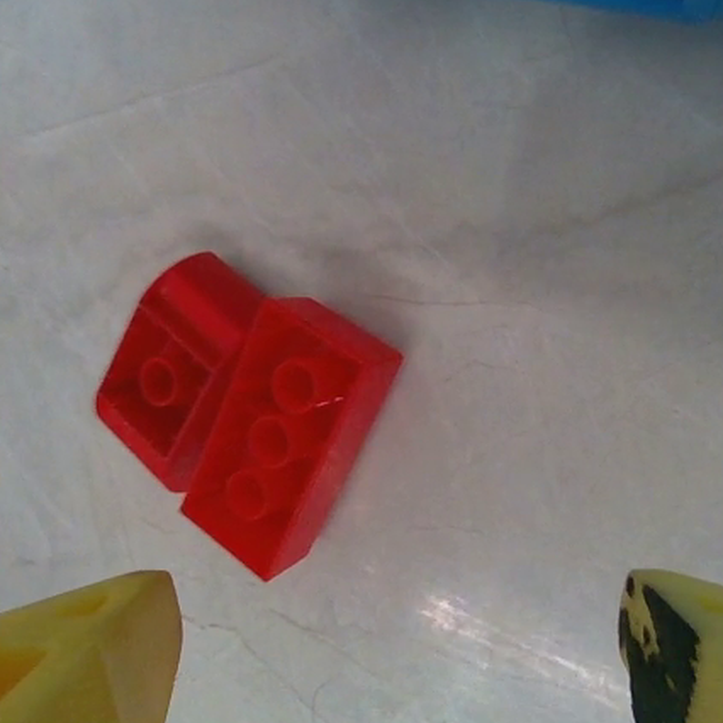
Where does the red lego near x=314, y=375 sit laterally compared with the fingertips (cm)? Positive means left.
1.8

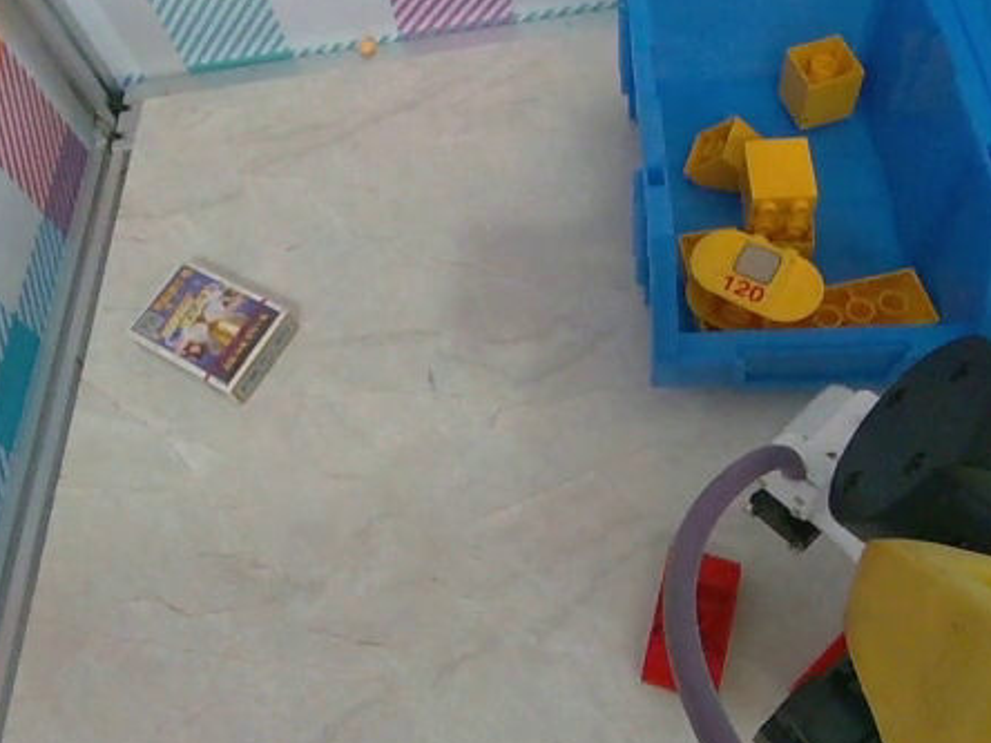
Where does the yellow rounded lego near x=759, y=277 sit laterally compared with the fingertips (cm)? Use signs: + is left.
-17.2

